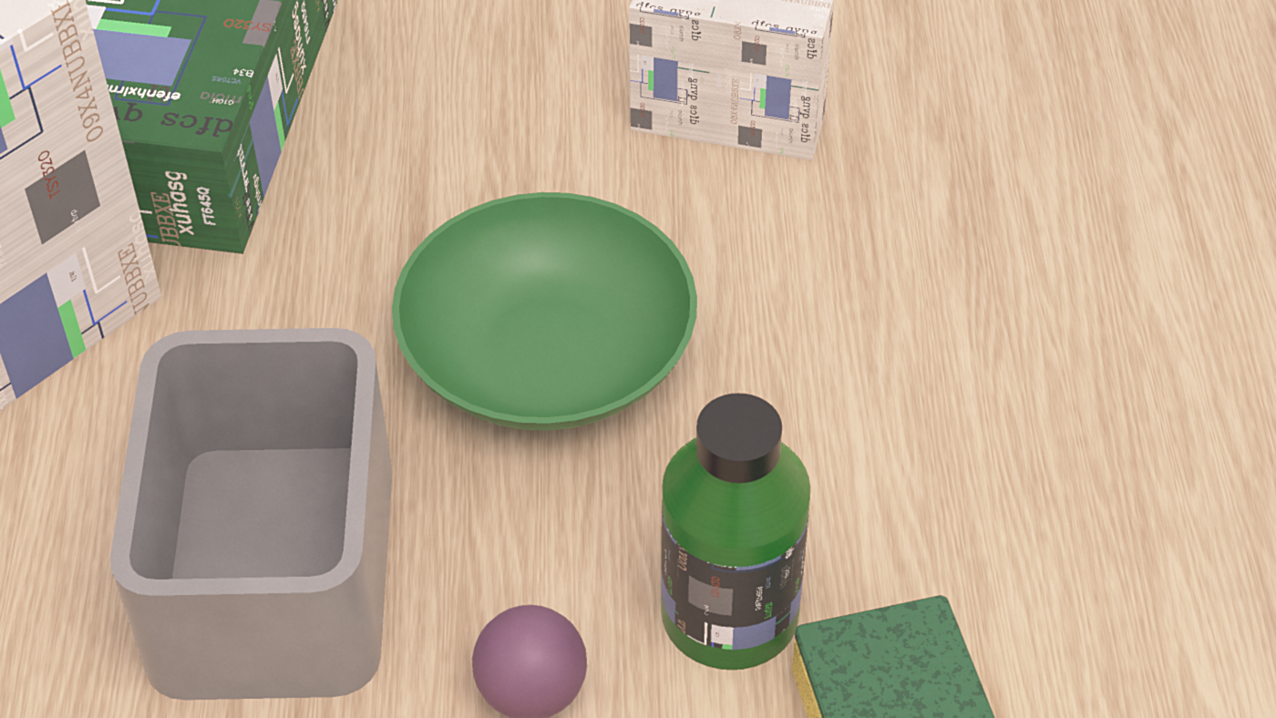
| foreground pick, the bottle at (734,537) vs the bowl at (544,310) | bottle |
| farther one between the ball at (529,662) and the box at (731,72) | box |
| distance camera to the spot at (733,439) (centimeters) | 77.5 |
